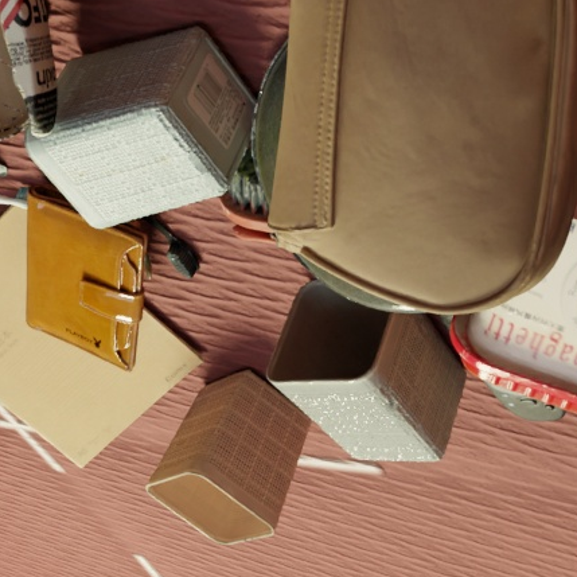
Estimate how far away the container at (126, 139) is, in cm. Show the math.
Endpoints: (31, 158), (253, 98)
True size: about 14.5 cm
Size in pixels = sqrt((253 - 31)^2 + (158 - 98)^2) = 230 px
Focal length: about 1230 px
Distance from the camera = focal length * true size / size in pixels = 1230 * 14.5 / 230 = 77.5 cm
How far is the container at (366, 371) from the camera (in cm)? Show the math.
Endpoints: (273, 352), (457, 411)
True size: about 13.7 cm
Size in pixels = sqrt((457 - 273)^2 + (411 - 352)^2) = 193 px
Distance from the camera = focal length * true size / size in pixels = 1230 * 13.7 / 193 = 87.3 cm
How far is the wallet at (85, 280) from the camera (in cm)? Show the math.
Endpoints: (30, 191), (130, 369)
True size: about 15.6 cm
Size in pixels = sqrt((130 - 30)^2 + (369 - 191)^2) = 204 px
Distance from the camera = focal length * true size / size in pixels = 1230 * 15.6 / 204 = 94.1 cm
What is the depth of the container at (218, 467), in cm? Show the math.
Endpoints: (276, 390), (197, 529)
True size: about 13.4 cm
Size in pixels = sqrt((276 - 197)^2 + (529 - 390)^2) = 160 px
Distance from the camera = focal length * true size / size in pixels = 1230 * 13.4 / 160 = 103.0 cm
